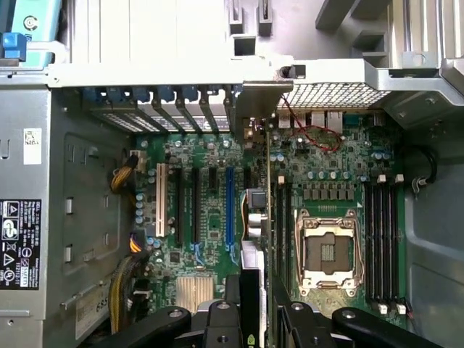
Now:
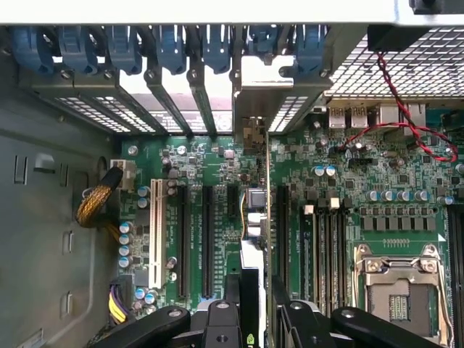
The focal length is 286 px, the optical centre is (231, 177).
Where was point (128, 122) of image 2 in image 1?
[141, 126]
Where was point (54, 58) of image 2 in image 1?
[101, 93]
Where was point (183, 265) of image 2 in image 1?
[178, 222]
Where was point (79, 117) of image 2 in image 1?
[111, 123]
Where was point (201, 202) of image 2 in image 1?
[191, 180]
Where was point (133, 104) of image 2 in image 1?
[144, 115]
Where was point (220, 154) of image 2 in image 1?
[204, 146]
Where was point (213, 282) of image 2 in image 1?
[199, 234]
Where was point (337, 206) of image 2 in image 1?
[282, 181]
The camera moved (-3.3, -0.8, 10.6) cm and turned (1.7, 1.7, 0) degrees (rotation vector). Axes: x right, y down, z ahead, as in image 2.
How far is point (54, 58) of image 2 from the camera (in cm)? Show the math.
Same point in image 1: (101, 93)
Lens distortion: small
With the camera's turn undone = (101, 93) rotated by (-1.7, -1.7, 0) degrees = (92, 101)
Parallax in y = 101 − 58 = 43 px
Pixels from centre = 101 − 177 = -76 px
Depth = (focal length × move down − pixels from centre × move ahead) ÷ parallax = (286 × (-0.8) − (-76) × 10.6) ÷ 43 = (-228.8 − (-805.6)) ÷ 43 = 576.8 ÷ 43 = 13.4 cm
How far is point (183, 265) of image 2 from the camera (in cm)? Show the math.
Same point in image 1: (178, 222)
Lens distortion: small
With the camera's turn undone = (178, 222) rotated by (-1.7, -1.7, 0) degrees = (169, 231)
Parallax in y = 231 − 265 = -34 px
Pixels from centre = 231 − 177 = 54 px
Depth = (focal length × move down − pixels from centre × move ahead) ÷ parallax = (286 × (-0.8) − 54 × 10.6) ÷ (-34) = (-228.8 − 572.4) ÷ (-34) = -801.2 ÷ (-34) = 23.6 cm
